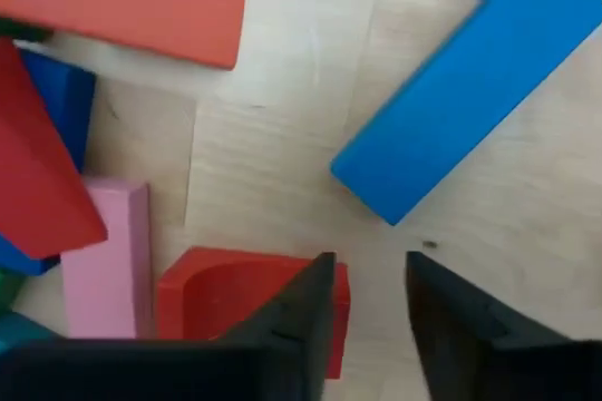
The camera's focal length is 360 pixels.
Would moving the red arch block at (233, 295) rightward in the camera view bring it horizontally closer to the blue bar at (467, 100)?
yes

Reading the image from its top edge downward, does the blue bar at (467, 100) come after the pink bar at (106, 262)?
no

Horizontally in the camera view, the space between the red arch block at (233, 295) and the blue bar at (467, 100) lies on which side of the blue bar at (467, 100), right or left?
left

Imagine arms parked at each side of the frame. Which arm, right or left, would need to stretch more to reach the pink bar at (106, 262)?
right

